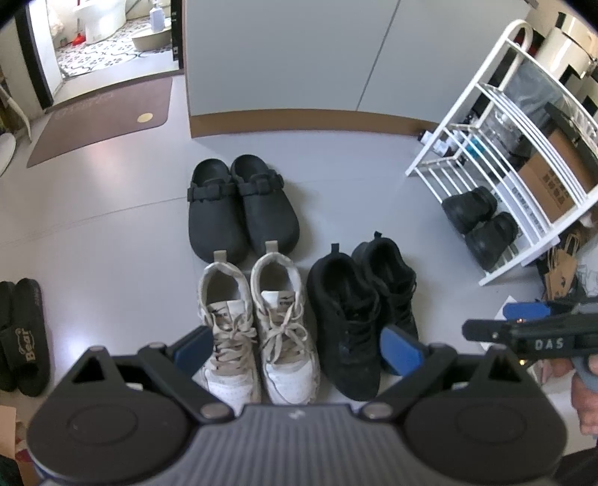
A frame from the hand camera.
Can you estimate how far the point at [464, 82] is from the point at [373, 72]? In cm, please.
approx. 37.3 centimeters

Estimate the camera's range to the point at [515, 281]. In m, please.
approx. 0.731 meters

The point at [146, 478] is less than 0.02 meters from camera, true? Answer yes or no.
no

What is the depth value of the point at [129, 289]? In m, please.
approx. 0.510 meters

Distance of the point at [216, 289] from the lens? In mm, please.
approx. 490 millimeters

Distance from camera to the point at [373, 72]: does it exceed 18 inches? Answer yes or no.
yes

